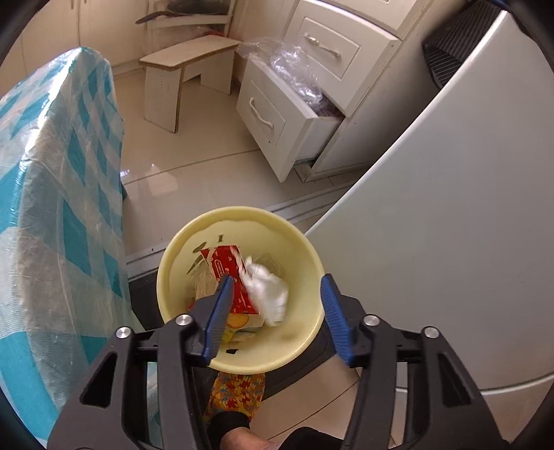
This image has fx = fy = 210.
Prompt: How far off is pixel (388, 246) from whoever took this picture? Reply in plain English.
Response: The camera sees pixel (388, 246) at a depth of 10 in.

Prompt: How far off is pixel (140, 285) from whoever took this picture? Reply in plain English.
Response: The camera sees pixel (140, 285) at a depth of 16 in.

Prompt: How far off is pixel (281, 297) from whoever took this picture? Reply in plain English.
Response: The camera sees pixel (281, 297) at a depth of 13 in.

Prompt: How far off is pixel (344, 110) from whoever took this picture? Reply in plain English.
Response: The camera sees pixel (344, 110) at a depth of 16 in.

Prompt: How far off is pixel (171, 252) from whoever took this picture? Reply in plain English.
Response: The camera sees pixel (171, 252) at a depth of 9 in.

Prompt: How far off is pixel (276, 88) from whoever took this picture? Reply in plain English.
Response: The camera sees pixel (276, 88) at a depth of 16 in.

